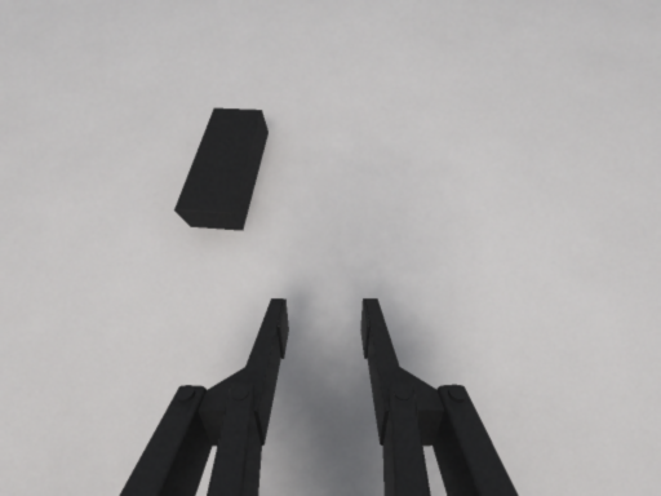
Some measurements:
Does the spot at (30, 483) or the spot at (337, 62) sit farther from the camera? The spot at (337, 62).
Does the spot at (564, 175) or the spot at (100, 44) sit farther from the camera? The spot at (100, 44).
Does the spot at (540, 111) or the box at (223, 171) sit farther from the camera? The spot at (540, 111).
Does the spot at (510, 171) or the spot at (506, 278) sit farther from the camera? The spot at (510, 171).
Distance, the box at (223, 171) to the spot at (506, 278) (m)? Around 0.17 m, point to point.
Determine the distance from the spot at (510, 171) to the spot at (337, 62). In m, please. Somewhere around 0.16 m.
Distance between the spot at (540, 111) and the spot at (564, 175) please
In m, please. Roughly 0.06 m in a straight line.
